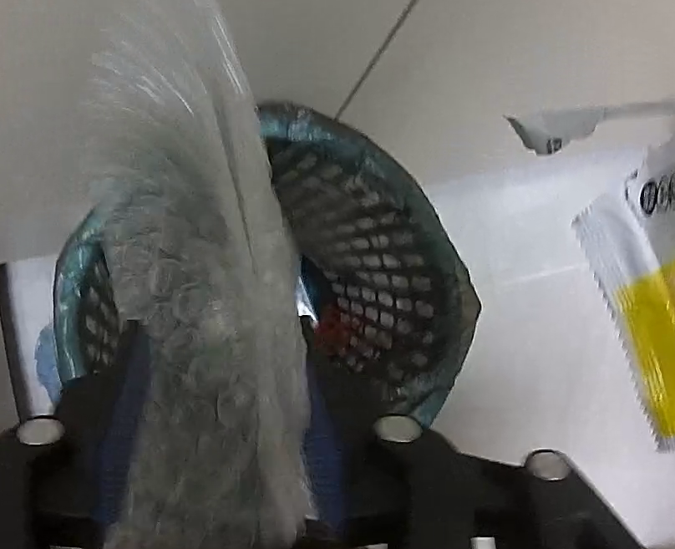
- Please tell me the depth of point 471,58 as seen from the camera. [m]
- That's 0.36 m.
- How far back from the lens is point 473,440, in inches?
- Estimated at 36 in.
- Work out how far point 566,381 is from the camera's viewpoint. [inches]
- Point 566,381 sits about 39 in away.
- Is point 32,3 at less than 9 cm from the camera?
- nope
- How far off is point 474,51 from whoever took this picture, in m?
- I'd say 0.35 m.
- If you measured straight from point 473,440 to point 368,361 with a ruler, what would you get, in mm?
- Around 583 mm.
